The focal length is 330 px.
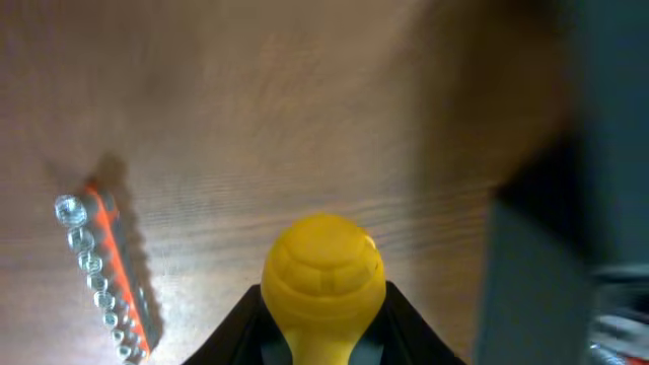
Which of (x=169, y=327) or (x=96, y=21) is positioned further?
(x=169, y=327)

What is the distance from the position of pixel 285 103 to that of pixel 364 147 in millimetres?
46

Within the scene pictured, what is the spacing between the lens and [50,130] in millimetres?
171

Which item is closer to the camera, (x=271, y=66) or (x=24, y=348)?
(x=271, y=66)

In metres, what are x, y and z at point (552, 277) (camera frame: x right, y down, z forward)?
(0.100, 0.042, 0.144)

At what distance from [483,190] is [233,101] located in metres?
0.141

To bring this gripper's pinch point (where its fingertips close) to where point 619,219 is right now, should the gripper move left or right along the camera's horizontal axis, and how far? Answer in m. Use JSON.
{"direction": "right", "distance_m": 0.101}

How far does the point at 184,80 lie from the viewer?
0.162 meters

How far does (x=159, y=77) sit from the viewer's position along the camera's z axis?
0.162 metres

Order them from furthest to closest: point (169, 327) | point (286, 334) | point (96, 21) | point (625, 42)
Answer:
point (169, 327) → point (96, 21) → point (625, 42) → point (286, 334)

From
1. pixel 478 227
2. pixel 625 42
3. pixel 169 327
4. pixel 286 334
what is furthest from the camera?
pixel 169 327

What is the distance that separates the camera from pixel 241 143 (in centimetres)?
17.3

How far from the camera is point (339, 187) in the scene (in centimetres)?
18.1

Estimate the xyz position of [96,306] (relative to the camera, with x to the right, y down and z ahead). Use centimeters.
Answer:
(-14.7, 7.9, 21.0)

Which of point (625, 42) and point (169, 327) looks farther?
point (169, 327)

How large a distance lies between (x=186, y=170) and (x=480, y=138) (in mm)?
157

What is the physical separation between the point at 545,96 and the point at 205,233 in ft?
0.642

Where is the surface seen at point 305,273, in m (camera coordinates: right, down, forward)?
(-0.004, 0.020, 0.075)

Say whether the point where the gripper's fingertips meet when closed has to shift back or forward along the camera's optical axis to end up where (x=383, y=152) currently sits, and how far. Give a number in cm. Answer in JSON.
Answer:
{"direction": "forward", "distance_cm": 7.9}

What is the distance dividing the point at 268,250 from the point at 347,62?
112mm

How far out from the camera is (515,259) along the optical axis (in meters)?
0.173

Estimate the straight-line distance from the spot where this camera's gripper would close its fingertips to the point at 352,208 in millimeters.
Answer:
93

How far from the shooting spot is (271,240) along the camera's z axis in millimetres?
192

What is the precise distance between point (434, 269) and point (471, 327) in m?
0.054

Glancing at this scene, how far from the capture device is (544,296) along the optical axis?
0.149 meters

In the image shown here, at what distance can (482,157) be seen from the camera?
0.573 feet

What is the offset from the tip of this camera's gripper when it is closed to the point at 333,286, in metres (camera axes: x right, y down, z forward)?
(0.003, -0.010, -0.021)
